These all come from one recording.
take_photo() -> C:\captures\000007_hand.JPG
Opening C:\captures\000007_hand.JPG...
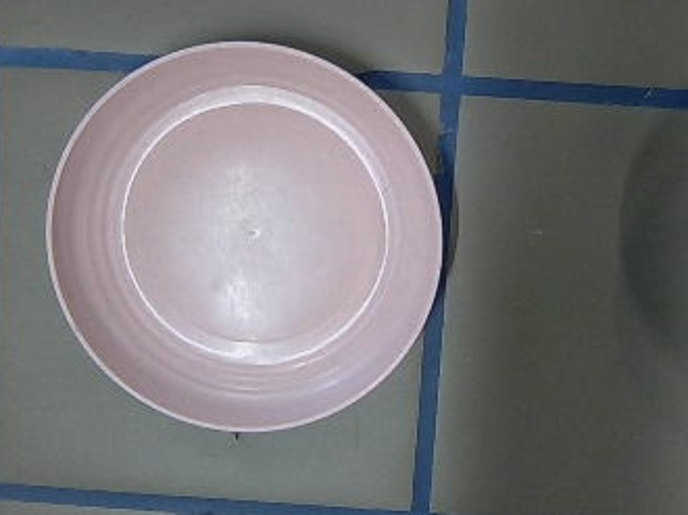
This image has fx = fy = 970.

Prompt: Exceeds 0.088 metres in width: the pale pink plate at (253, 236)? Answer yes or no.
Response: Yes

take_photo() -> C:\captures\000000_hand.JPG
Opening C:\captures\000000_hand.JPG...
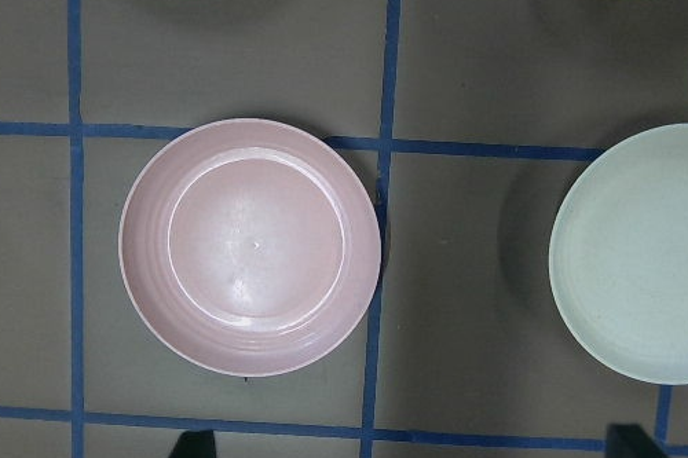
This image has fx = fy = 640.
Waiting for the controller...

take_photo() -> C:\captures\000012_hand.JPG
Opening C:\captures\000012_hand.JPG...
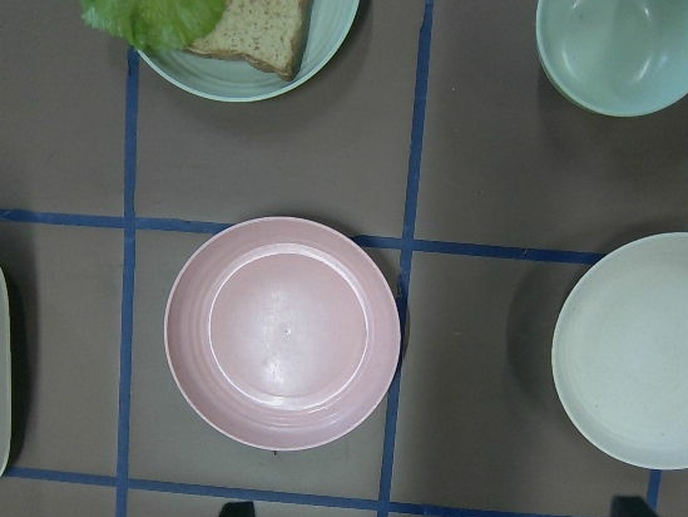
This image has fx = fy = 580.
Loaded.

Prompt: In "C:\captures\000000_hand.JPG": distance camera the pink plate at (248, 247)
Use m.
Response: 0.511 metres

